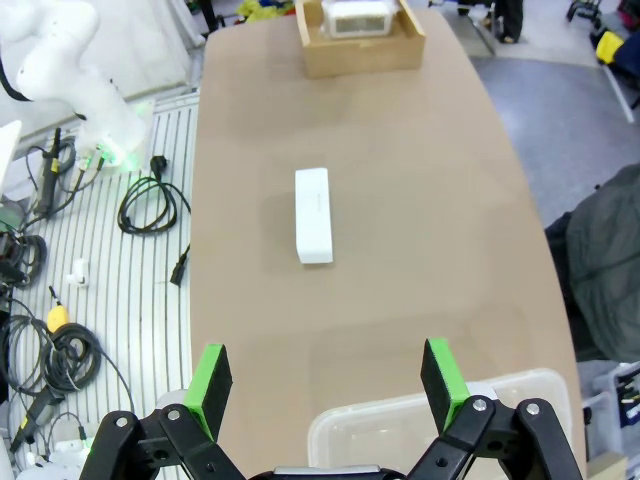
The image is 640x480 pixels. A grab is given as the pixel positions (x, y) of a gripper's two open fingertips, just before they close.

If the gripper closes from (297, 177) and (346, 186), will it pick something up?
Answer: No

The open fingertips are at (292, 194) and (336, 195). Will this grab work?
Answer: Yes

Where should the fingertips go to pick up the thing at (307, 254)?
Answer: [[292, 217], [336, 215]]

